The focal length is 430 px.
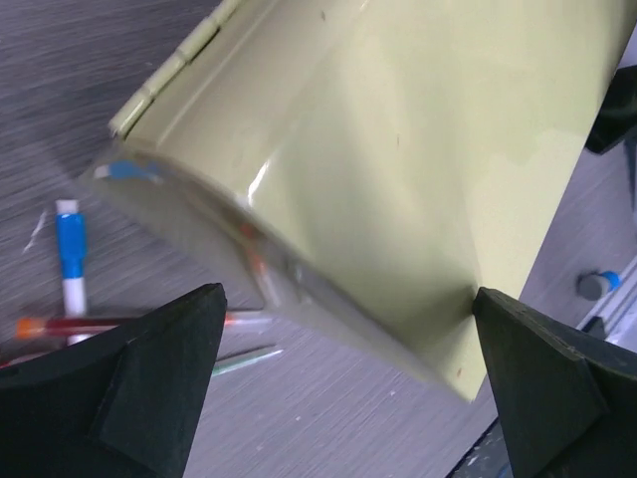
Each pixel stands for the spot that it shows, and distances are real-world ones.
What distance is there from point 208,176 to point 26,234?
0.197m

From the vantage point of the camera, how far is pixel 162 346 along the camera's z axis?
105 mm

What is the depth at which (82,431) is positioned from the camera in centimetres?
7.6

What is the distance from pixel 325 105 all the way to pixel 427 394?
36.5 cm

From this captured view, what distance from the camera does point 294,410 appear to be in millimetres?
328

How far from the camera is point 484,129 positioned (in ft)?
0.458

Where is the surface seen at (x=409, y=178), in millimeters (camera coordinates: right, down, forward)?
(26, -17, 122)

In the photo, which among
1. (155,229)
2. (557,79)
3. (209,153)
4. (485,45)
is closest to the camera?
(209,153)

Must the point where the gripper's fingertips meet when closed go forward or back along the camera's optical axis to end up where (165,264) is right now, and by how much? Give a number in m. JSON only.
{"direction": "forward", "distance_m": 0.125}

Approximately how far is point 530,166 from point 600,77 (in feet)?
0.247

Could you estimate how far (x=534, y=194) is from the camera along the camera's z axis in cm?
16.1

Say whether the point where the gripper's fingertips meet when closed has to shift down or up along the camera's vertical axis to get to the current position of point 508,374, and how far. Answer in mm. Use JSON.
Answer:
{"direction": "down", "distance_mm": 19}

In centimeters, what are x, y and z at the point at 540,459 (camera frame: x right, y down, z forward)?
(5.1, 5.0, 9.3)

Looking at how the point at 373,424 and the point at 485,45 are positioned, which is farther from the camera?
the point at 373,424

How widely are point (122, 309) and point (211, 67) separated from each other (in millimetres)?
206

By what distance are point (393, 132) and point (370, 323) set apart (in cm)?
5.4

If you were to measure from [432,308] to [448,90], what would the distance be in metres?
0.067

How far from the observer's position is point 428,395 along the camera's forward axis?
404 millimetres

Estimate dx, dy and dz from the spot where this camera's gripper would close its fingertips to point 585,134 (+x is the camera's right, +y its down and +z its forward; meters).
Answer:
(0.111, -0.066, 0.035)

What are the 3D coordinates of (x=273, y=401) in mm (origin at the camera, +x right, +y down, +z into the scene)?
(-32, 119, 318)

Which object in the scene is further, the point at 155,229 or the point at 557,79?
the point at 155,229

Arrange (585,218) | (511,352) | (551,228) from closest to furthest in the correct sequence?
(511,352), (551,228), (585,218)

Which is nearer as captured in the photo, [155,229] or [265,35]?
[265,35]

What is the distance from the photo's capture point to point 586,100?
182 mm

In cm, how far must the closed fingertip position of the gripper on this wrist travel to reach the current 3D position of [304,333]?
18.8

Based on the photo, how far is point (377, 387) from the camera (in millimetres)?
370

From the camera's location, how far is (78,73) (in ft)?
0.800
